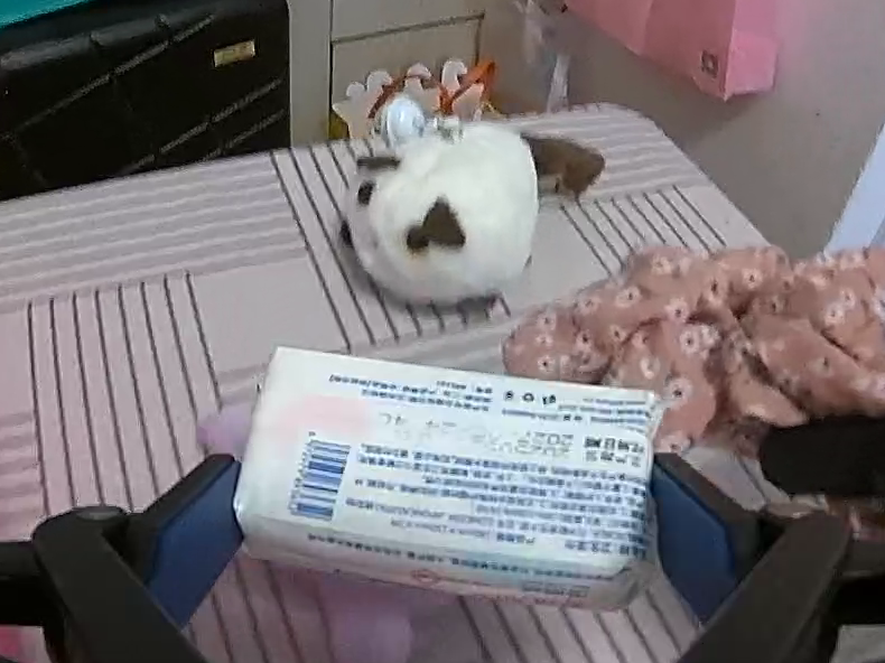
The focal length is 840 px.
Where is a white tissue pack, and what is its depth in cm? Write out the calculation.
Location: (383, 470)
Edges: (245, 455), (648, 503)
Span in the image = sqrt((648 - 245)^2 + (503 - 455)^2) = 406 px
Actual span ≈ 7.4 cm
Distance = focal length * actual span / span in the image = 840 * 7.4 / 406 = 15.3 cm
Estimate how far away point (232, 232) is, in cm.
37.2
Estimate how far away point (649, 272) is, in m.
0.202
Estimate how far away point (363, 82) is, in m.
1.252
